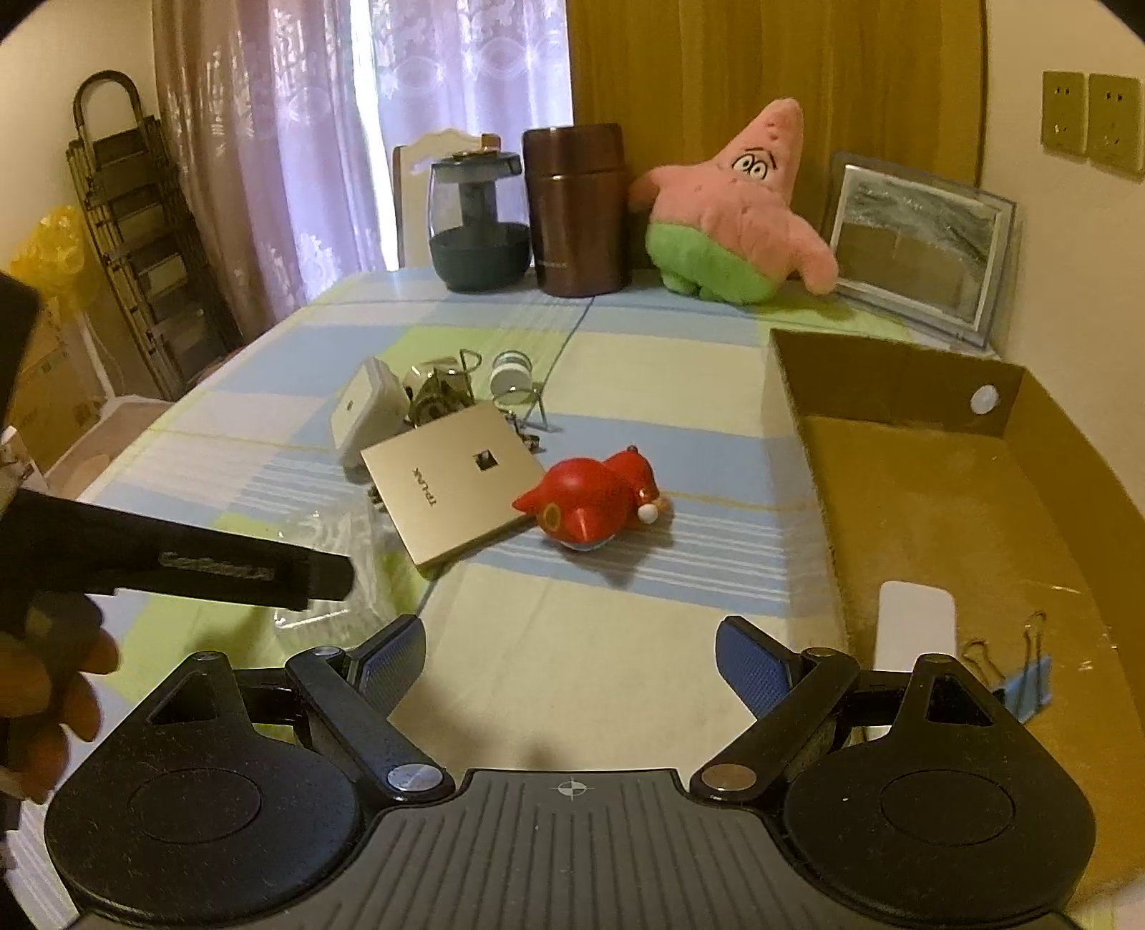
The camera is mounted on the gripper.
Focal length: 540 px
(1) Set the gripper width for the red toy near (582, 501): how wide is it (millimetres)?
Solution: 44 millimetres
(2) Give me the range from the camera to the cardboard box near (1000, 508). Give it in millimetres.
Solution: 260 millimetres
